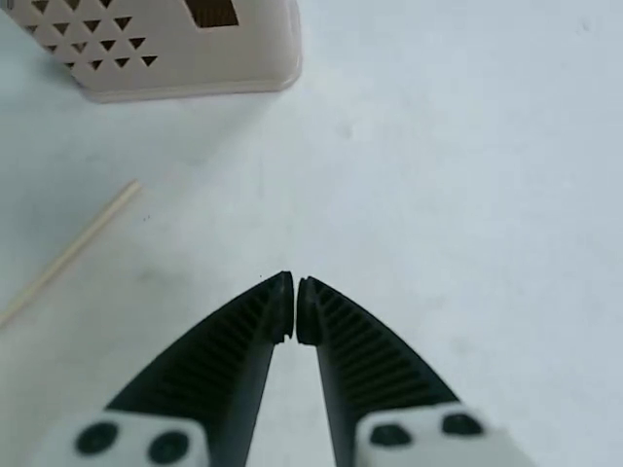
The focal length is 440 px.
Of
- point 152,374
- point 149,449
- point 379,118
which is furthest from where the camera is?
point 379,118

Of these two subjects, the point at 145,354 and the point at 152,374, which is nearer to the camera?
the point at 152,374

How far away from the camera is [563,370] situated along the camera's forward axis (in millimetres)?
225

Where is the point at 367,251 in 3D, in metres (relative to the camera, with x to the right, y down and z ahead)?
(0.026, 0.010, 0.247)

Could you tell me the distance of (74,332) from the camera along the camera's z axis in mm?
243

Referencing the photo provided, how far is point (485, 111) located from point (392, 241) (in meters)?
0.099

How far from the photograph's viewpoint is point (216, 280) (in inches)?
9.73

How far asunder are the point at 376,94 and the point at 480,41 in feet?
0.248

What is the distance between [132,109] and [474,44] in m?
0.220

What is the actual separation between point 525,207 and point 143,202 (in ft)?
0.726

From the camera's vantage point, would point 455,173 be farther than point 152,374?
Yes

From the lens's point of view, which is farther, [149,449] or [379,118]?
[379,118]

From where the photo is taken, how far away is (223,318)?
0.373ft

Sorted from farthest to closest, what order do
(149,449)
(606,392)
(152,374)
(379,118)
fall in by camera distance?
(379,118), (606,392), (152,374), (149,449)

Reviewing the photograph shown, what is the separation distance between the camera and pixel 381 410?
8.3 centimetres

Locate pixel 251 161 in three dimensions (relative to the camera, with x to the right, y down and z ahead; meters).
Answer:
(-0.042, -0.044, 0.266)

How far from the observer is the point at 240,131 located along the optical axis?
27.1cm

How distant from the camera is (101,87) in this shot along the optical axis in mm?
267

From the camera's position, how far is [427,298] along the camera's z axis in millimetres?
238

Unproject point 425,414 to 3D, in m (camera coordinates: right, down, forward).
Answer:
(0.019, 0.033, 0.080)

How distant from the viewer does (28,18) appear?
0.690ft

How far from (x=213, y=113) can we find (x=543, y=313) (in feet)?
0.733
